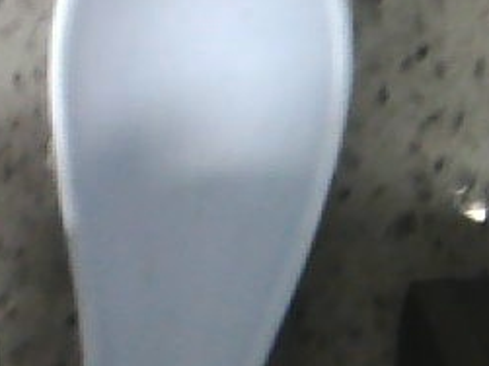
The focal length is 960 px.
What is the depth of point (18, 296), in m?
0.133
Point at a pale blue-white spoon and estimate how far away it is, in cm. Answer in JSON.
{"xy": [205, 129], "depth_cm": 11.6}
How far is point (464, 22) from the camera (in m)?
0.124
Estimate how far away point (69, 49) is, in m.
0.118
